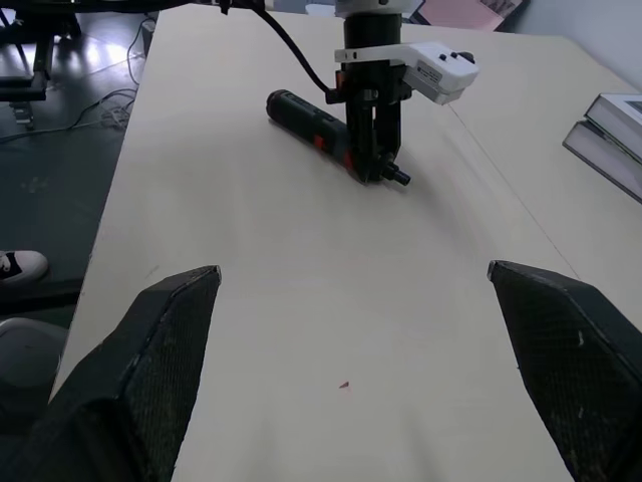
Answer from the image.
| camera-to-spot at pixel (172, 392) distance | 7.1 centimeters |
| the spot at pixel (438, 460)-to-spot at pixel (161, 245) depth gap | 7.7 centimeters |
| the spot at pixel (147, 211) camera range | 31.8 centimeters |
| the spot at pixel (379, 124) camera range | 36.4 centimeters |
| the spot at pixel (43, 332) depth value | 33.4 centimeters |
